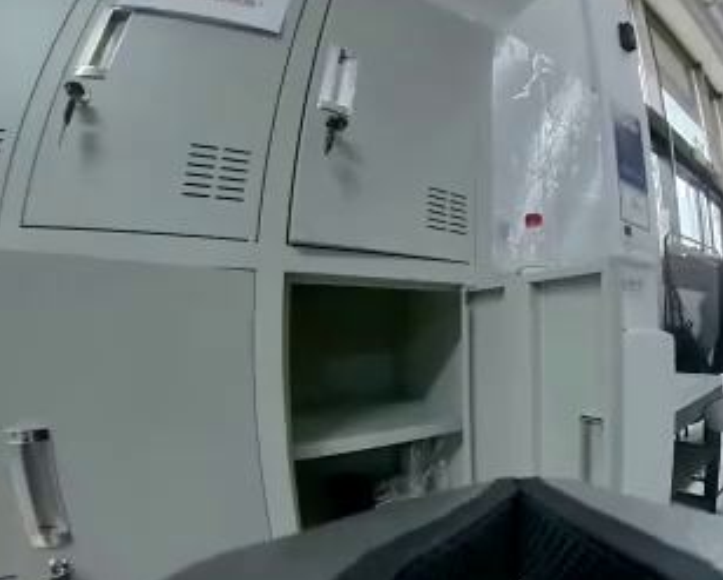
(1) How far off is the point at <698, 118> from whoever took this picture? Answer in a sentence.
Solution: The depth is 2.55 metres.
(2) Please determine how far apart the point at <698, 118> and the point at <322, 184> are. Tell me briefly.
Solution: approx 4.61 metres
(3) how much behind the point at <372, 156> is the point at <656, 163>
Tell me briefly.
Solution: Roughly 1.59 metres.
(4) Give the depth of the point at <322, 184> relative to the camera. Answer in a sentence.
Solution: It's 0.44 metres away.
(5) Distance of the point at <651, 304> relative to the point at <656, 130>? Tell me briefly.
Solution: ~1.73 metres
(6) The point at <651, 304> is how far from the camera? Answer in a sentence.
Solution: The point at <651, 304> sits about 1.34 metres away.
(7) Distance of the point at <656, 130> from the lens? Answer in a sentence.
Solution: The depth is 1.99 metres.
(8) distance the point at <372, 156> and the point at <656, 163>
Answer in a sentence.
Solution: The distance is about 2.87 metres.
